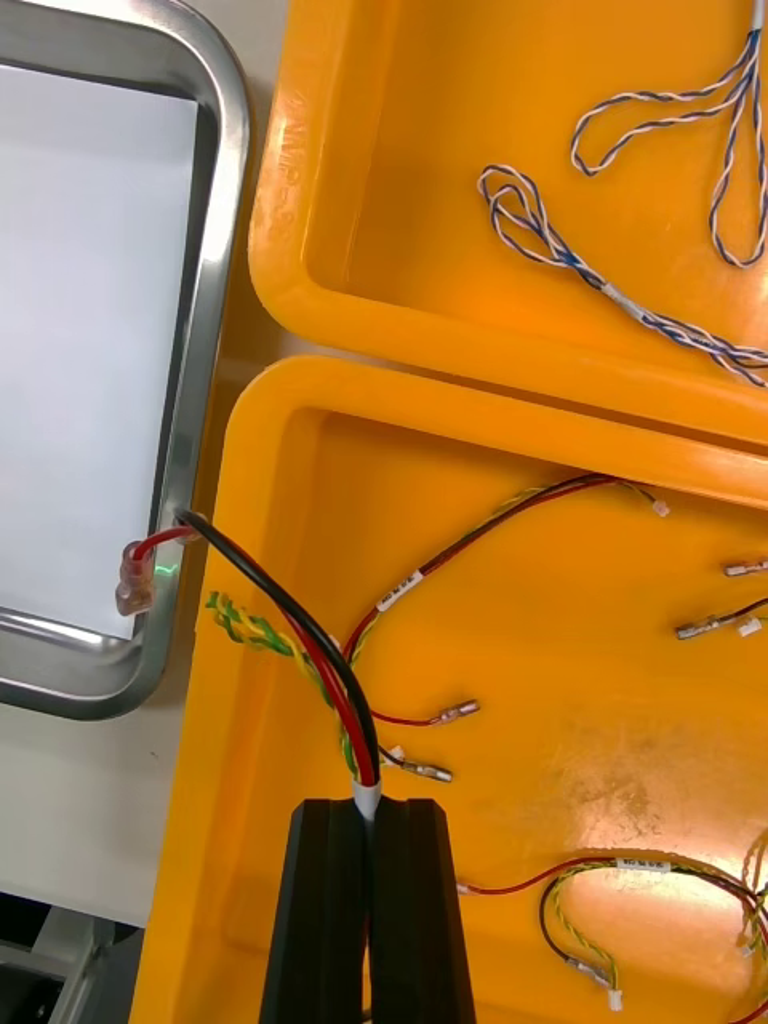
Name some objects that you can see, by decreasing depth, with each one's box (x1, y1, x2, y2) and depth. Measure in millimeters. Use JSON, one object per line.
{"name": "yellow plastic tray", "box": [131, 358, 768, 1024], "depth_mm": 270}
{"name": "white paper sheet", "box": [0, 67, 197, 637], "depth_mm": 233}
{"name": "yellow plastic tray", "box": [250, 0, 768, 443], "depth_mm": 232}
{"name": "blue and white wire", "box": [478, 165, 768, 387], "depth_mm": 224}
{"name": "metal tray", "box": [0, 0, 251, 720], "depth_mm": 200}

